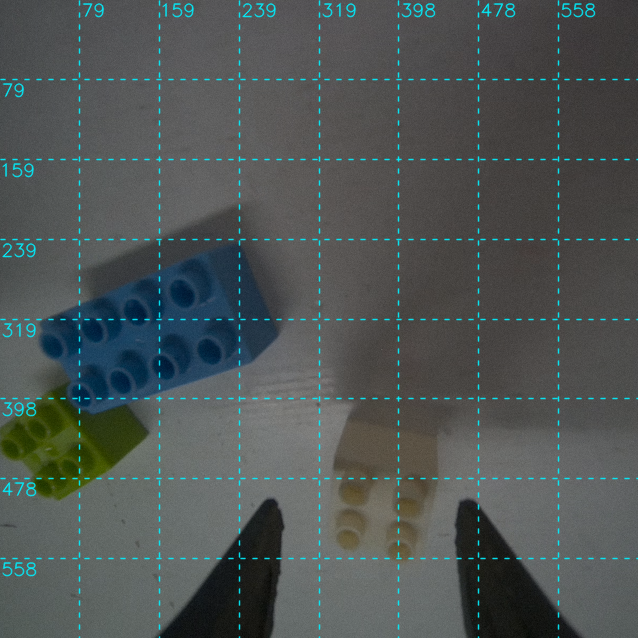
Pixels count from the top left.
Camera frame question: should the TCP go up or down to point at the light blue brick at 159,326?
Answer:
up
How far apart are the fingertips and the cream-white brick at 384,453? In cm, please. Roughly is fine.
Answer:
2 centimeters
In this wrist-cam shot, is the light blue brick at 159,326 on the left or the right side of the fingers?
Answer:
left
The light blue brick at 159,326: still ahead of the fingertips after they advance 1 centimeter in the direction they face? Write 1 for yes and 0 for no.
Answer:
1
